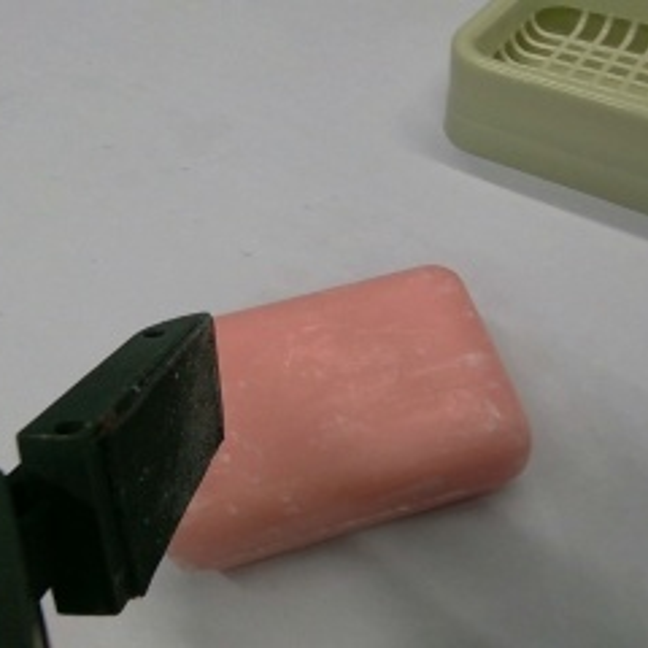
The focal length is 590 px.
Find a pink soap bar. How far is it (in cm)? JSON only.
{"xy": [376, 427], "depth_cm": 11.8}
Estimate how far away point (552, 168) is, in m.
0.195
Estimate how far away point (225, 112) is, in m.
0.234
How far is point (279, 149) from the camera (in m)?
0.217
